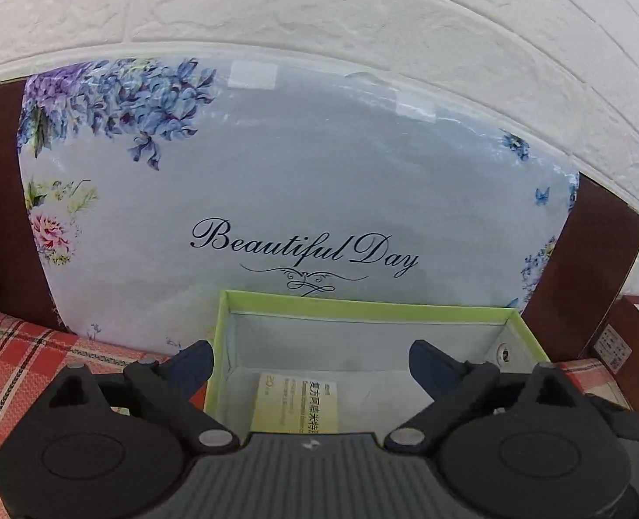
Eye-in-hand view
What distance is the surface at (x=360, y=168) from the camera at? (Unit: m) 0.210 metres from the camera.
Which is further into the scene, the surface at (x=275, y=424) or the surface at (x=337, y=48)? The surface at (x=275, y=424) is the farther one.
Measure the surface at (x=554, y=325) to the surface at (x=462, y=199), straight line. (Unit: m) Around 0.246 metres, point to point.
